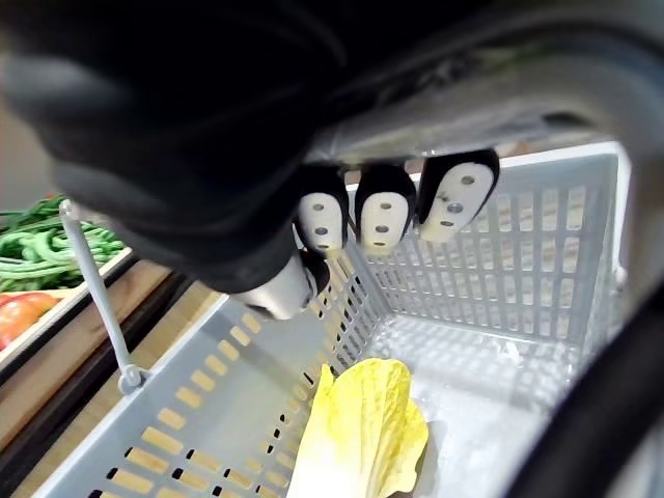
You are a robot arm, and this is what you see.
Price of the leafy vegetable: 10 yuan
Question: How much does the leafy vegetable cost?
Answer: 10 yuan

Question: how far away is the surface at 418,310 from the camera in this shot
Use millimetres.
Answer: 369 mm.

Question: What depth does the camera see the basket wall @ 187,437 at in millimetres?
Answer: It's about 205 mm away.

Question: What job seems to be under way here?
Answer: Putting vegetables into a shopping basket

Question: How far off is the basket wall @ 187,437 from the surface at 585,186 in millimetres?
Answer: About 300 mm, straight-line.

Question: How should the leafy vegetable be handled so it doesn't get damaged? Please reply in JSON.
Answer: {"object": "leafy vegetable", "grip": "gentle, around the firm pale base", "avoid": "squeezing or tearing the thin yellow leaves", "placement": "lower it slowly rather than dropping it"}

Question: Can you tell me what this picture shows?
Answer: A black robotic hand with pale fingertips is over a grey plastic basket holding a yellow and white leafy vegetable, with green and red produce off to the left.

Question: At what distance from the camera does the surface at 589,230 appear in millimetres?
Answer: About 209 mm.

